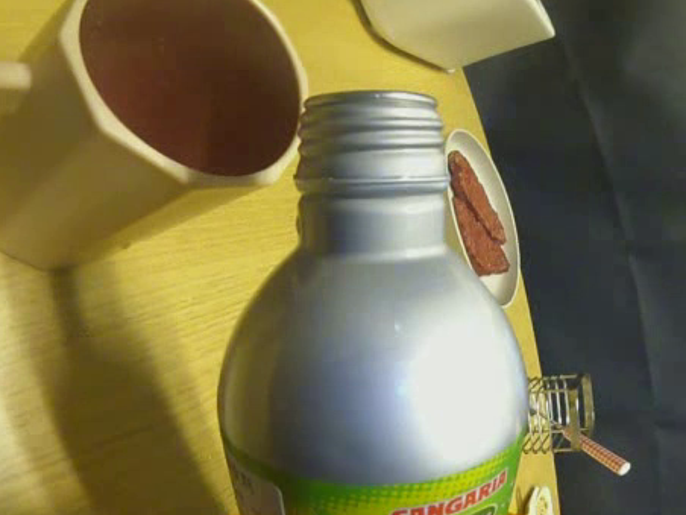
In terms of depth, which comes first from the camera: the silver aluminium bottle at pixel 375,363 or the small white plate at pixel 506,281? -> silver aluminium bottle
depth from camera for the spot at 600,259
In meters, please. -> 0.714
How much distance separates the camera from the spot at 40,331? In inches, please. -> 7.3
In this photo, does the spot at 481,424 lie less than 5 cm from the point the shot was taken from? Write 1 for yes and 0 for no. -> 0
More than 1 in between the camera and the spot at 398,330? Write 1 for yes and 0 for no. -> 1
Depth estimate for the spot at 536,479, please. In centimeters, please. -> 57.7
